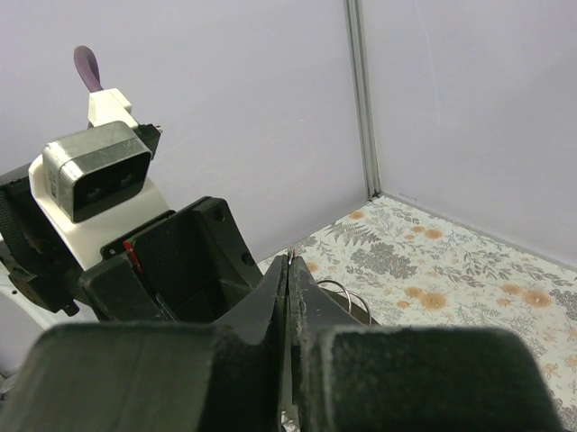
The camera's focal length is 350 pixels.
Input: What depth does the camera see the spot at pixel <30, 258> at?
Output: 231 millimeters.
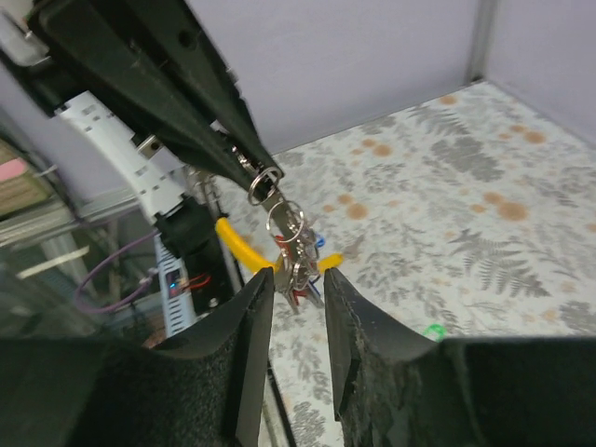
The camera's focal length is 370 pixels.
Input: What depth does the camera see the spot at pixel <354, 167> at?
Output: 752 millimeters.
